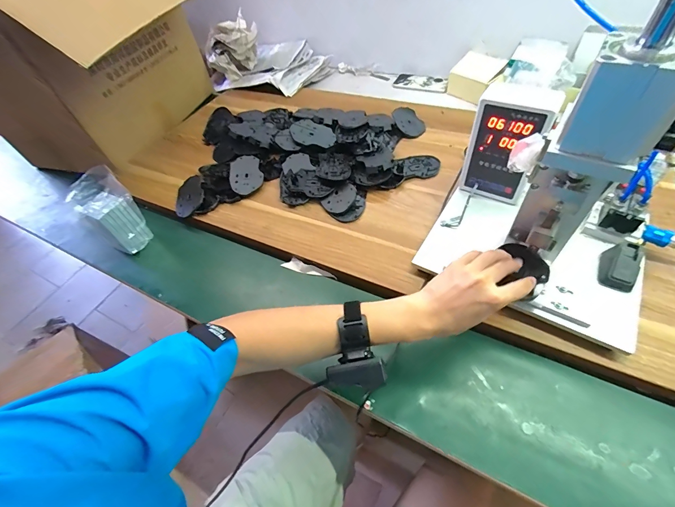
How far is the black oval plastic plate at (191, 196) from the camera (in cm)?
71.3
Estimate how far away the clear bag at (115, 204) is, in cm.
63.5
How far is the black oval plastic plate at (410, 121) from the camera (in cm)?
82.2
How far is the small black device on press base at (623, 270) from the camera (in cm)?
45.9
